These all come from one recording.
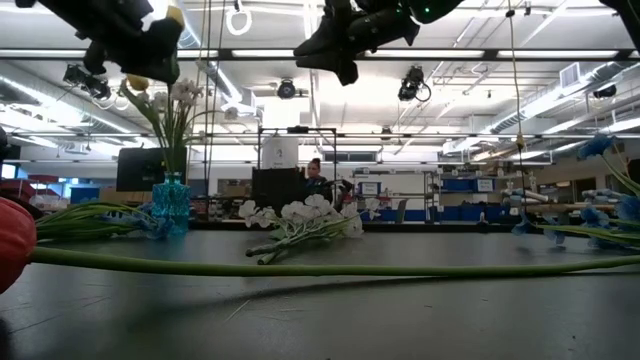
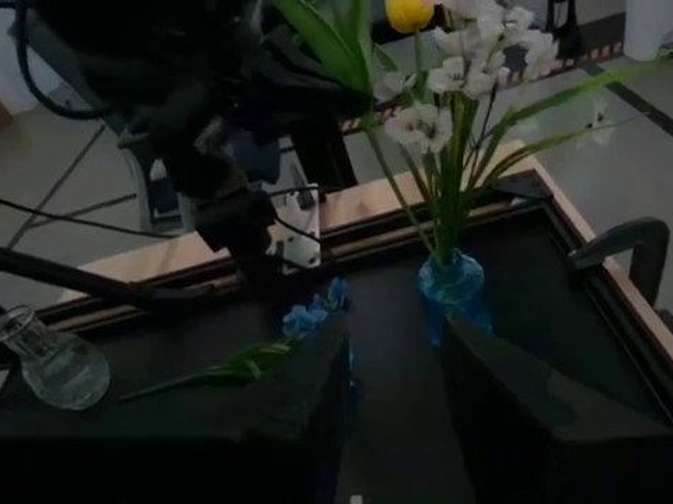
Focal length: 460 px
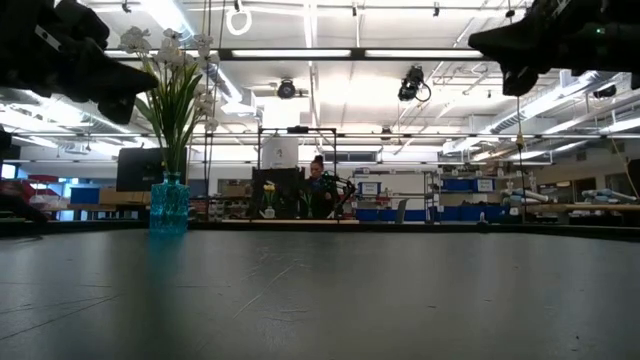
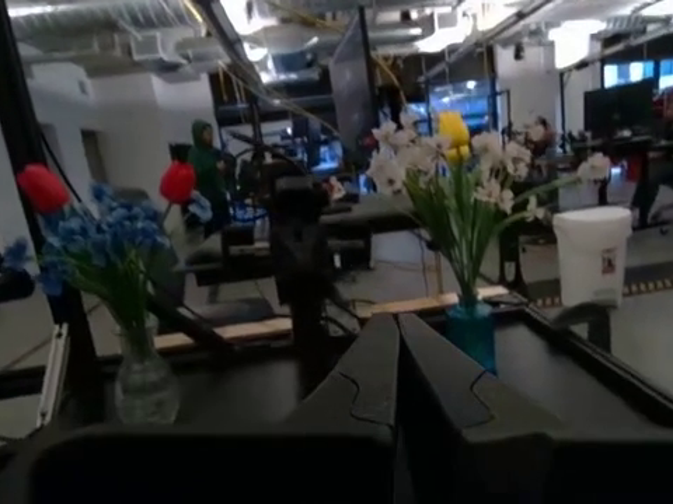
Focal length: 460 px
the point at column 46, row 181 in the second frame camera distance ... 338.2 cm
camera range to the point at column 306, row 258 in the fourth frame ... 53.0 cm
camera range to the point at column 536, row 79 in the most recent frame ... 521.8 cm
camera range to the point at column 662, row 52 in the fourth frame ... 481.7 cm
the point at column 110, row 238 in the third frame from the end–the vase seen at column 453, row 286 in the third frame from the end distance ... 247.9 cm
